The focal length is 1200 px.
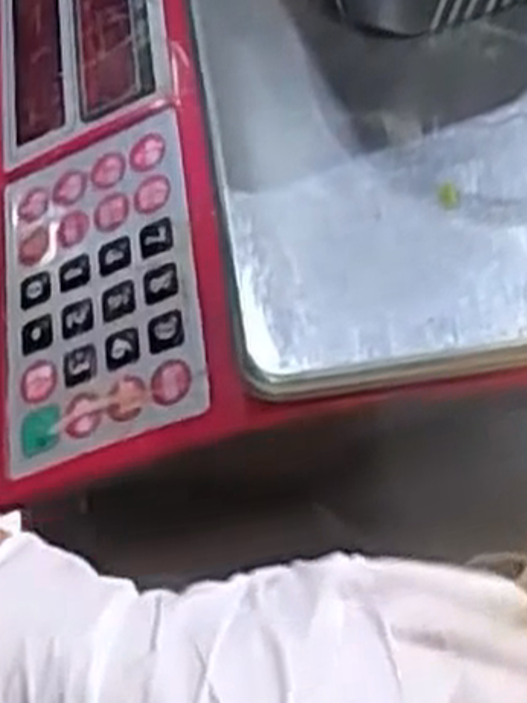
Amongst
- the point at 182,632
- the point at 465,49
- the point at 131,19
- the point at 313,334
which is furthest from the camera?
the point at 131,19

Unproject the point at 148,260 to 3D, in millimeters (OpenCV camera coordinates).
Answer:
(-39, -31, 405)

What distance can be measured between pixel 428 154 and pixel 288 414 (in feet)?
0.302

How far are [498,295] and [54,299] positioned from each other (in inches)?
6.16

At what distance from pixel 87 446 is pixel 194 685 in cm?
11.1

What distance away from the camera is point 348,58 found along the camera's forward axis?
392 millimetres

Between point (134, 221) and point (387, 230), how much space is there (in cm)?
9.7

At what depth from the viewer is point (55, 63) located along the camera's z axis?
0.473m

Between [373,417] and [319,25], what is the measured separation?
0.133 meters

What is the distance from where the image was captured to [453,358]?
0.349m

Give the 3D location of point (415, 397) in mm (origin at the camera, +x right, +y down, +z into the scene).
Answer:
(46, 14, 366)

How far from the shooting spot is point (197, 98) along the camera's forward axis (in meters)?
0.420

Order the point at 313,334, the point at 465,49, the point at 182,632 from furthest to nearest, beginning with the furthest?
the point at 465,49
the point at 313,334
the point at 182,632

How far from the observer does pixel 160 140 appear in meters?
0.419

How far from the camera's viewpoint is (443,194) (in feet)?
1.209

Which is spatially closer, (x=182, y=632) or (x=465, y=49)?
(x=182, y=632)

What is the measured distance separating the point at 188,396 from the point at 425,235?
8.8 cm

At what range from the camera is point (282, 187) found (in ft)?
1.224

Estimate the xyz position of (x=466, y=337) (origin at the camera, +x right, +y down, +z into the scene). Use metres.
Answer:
(0.059, -0.004, 0.349)

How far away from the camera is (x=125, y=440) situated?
1.243ft

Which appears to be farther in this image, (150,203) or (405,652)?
(150,203)

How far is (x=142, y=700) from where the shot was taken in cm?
30.0

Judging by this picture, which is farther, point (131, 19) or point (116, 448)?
point (131, 19)
